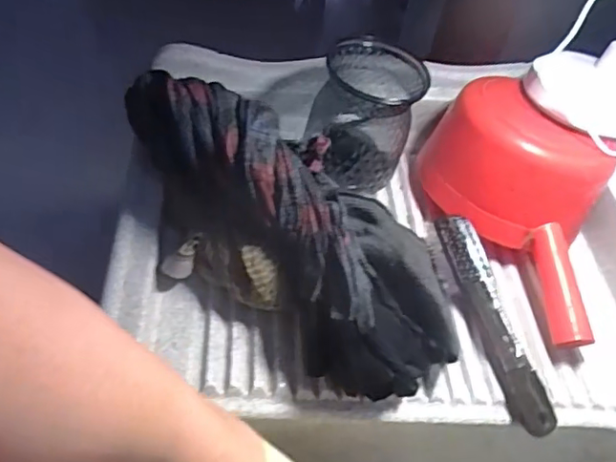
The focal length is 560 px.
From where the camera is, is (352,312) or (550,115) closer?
(352,312)

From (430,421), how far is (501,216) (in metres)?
0.211

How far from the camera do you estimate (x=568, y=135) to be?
0.522 m

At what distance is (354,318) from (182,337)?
143mm

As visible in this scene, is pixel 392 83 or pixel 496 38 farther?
pixel 496 38

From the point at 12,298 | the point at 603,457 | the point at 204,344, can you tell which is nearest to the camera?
the point at 12,298

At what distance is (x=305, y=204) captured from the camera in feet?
1.399

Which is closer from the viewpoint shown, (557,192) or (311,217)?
(311,217)

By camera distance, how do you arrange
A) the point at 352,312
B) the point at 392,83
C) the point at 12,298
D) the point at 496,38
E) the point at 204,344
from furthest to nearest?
the point at 496,38
the point at 392,83
the point at 204,344
the point at 352,312
the point at 12,298

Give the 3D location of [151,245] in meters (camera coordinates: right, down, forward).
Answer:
(-0.132, 0.012, 0.469)

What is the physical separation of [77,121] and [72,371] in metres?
1.145

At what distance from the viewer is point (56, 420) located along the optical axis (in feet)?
0.782

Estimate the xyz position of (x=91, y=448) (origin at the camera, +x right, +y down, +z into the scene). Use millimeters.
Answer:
(-98, 99, 253)

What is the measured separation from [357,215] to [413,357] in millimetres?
123

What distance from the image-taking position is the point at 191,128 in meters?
0.438

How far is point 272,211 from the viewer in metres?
0.425

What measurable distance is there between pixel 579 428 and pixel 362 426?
0.188 meters

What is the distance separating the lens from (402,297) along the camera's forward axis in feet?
1.501

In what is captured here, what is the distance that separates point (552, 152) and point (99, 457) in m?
0.438

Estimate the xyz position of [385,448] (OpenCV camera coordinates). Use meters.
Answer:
(0.067, 0.187, 0.484)

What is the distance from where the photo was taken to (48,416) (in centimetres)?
23.5

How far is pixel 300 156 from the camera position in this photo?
458 mm

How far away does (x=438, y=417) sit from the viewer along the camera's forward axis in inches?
17.79
